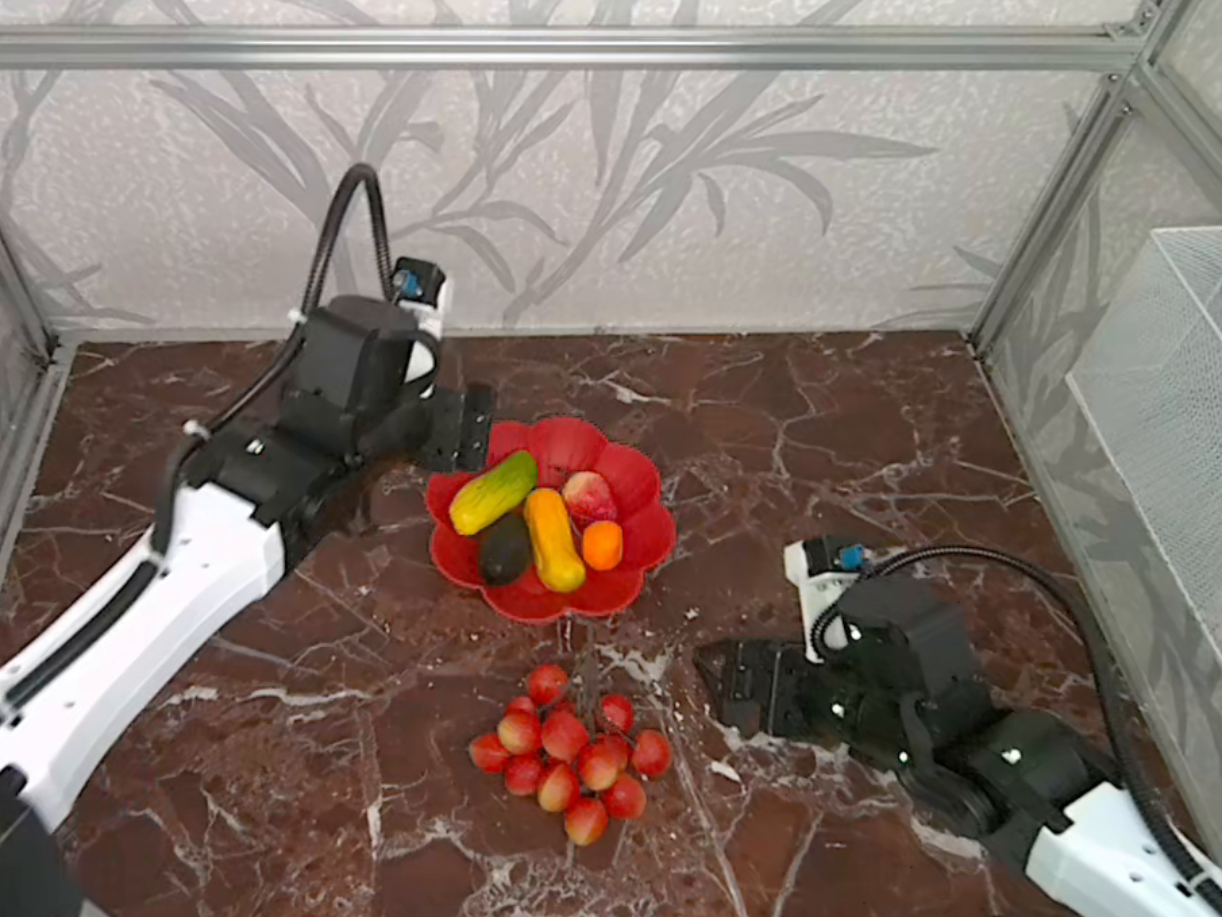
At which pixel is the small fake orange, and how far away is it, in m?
(601, 544), 0.998 m
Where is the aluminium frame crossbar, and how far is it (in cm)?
(959, 46), 98.7 cm
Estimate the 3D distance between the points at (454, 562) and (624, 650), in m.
0.189
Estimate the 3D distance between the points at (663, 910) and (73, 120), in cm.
94.8
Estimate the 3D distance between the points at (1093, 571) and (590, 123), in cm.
73.1
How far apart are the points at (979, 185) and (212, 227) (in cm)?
87.8
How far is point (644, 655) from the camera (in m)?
0.972
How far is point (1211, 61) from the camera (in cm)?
91.5
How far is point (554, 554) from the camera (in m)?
0.997
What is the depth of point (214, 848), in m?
0.853
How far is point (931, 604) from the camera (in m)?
0.611
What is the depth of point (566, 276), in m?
1.220
